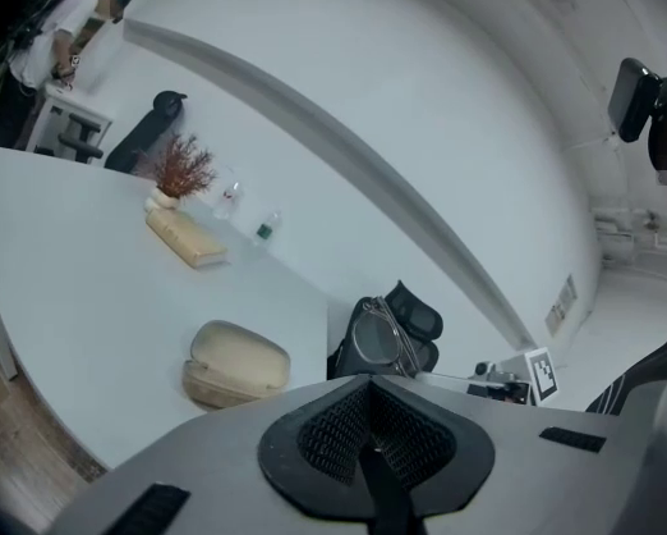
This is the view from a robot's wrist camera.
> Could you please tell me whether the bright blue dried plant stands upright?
It's upright, but reddish-brown, not blue.
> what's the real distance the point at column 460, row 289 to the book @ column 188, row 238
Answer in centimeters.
140.0
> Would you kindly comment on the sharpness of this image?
Somewhat soft and slightly blurry.
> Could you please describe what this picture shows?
A wide-angle view of a white room shows a white table with an open beige case, a yellowish book-like object and a reddish-brown plant, with dark gripper parts in the foreground and part of a person at the upper left.
